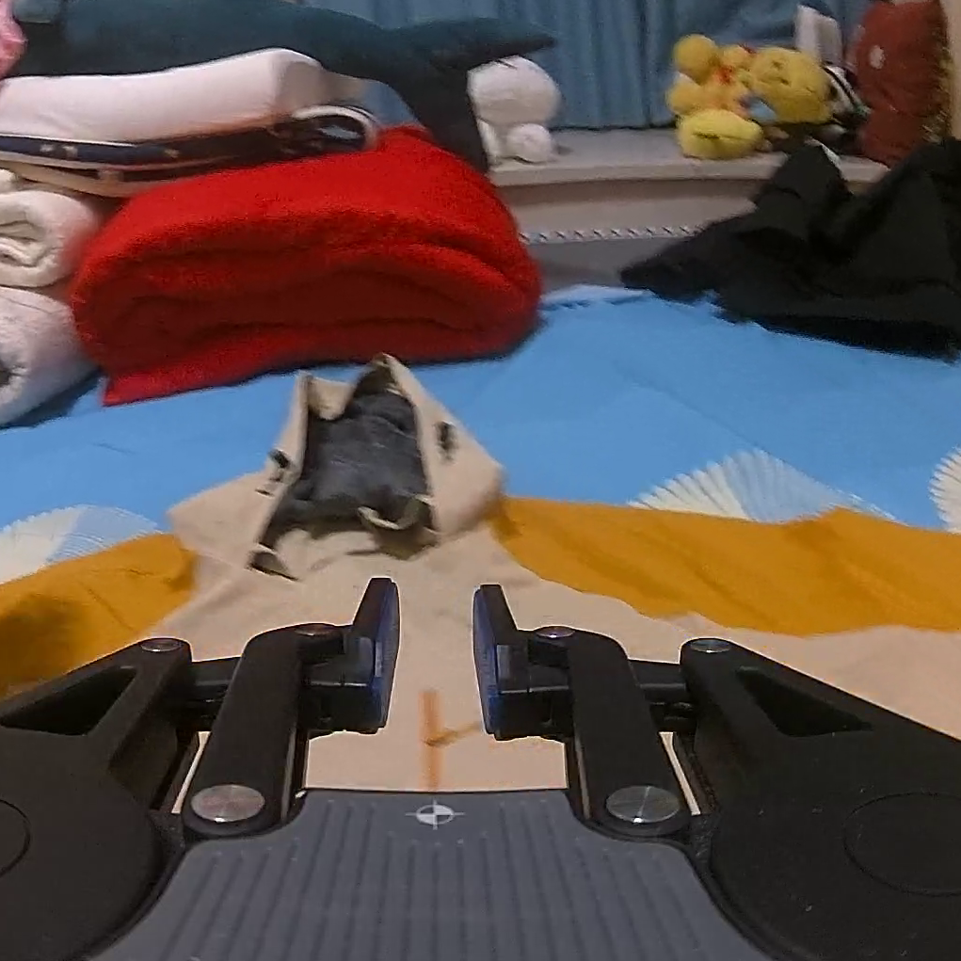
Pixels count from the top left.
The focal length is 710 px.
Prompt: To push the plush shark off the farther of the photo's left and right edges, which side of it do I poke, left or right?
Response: Left.

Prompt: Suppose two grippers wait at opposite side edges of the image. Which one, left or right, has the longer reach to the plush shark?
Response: Right.

